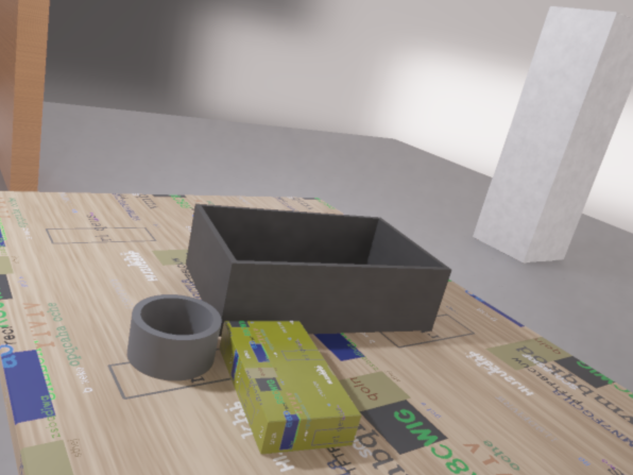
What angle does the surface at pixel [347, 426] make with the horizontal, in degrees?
90 deg
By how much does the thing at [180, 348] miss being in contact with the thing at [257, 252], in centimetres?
2.2 centimetres
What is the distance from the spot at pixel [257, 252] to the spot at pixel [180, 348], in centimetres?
31.6 centimetres
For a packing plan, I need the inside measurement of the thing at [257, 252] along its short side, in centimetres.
18.0 centimetres
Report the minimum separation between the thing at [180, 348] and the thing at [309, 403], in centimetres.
0.8 centimetres
